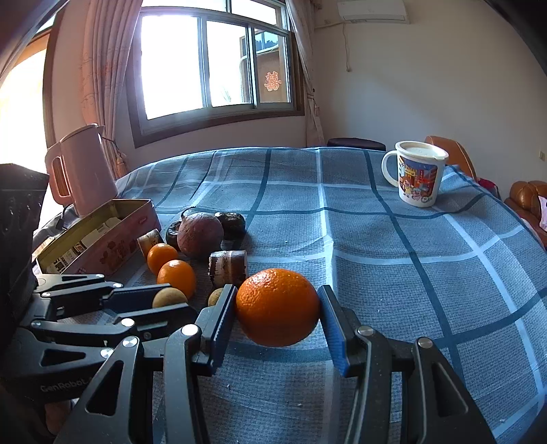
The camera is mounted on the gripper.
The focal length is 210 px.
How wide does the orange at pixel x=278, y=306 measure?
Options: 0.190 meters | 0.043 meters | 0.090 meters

0.043 meters

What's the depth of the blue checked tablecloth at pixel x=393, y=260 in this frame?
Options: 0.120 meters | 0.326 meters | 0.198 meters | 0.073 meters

0.198 meters

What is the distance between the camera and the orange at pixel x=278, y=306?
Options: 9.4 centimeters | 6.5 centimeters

9.4 centimeters

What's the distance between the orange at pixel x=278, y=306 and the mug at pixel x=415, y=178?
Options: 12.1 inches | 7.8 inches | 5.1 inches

12.1 inches

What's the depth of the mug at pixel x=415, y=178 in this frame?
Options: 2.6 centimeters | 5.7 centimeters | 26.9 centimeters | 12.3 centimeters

26.9 centimeters

